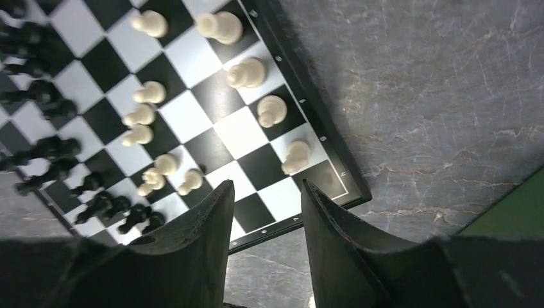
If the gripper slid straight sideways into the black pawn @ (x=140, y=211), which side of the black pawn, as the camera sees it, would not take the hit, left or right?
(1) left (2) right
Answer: 1
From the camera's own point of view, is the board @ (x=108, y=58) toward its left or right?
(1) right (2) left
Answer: 2
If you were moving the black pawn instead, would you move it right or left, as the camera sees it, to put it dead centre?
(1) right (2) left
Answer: 1
